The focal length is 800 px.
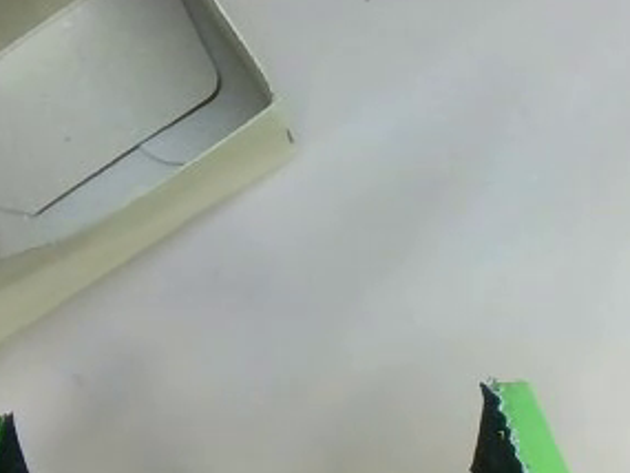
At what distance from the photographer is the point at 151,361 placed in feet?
0.794

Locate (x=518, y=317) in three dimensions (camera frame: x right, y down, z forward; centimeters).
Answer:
(6.3, 2.5, 24.1)

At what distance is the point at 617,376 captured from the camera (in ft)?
0.784

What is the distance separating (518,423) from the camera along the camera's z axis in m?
0.126

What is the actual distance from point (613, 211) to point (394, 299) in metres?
0.075

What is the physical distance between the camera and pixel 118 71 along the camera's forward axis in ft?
0.809

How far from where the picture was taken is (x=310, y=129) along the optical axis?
244mm

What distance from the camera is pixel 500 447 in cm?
12.5

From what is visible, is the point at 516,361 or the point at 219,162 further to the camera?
the point at 516,361

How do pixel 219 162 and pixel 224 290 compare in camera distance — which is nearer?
pixel 219 162

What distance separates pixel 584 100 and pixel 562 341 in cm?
7.6

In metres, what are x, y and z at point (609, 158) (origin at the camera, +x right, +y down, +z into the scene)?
(0.094, -0.024, 0.242)

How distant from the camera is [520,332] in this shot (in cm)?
24.0

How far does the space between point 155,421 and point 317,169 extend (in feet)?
0.304

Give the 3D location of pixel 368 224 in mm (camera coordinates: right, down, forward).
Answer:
(16, -4, 243)

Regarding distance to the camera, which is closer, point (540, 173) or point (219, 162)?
point (219, 162)

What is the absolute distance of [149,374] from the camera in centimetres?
24.2

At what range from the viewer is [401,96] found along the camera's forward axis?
0.245 m

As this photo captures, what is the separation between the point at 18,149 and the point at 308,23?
102mm

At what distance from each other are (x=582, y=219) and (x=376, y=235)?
65 millimetres

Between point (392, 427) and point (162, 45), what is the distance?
13.9cm
